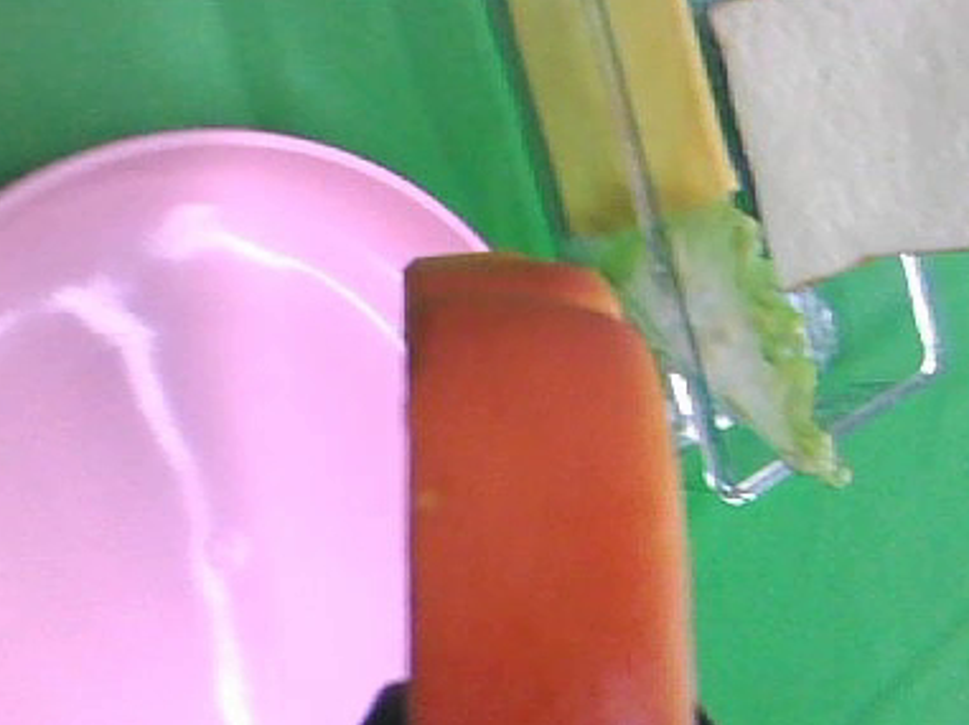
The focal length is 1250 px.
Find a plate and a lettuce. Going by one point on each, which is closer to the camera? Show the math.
Plate: at (90, 535), depth ≈ 29.9 cm
Lettuce: at (759, 362), depth ≈ 35.0 cm
Compare the depths: 29.9 < 35.0
Closer to the camera: plate
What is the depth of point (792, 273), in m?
0.468
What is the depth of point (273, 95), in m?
0.346
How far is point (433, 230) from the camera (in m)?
0.341
